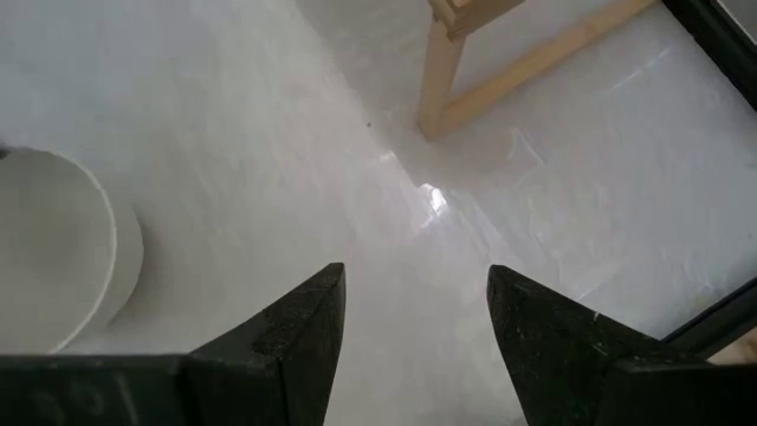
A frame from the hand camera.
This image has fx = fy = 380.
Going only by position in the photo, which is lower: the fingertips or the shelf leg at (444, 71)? The fingertips are lower in the photo.
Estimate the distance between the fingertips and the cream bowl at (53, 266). The Euclidean distance from the gripper fingertips to the cream bowl at (53, 266) is 36 cm.
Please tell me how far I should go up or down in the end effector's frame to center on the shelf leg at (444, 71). The tool-frame vertical offset from the gripper line to the shelf leg at (444, 71) comes out to 6 cm up.
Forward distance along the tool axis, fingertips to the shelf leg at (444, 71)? The remaining forward travel before the fingers are even with the shelf leg at (444, 71) is 16 cm.
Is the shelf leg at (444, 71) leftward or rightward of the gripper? To grasp the shelf leg at (444, 71), the jaws have to slide right.
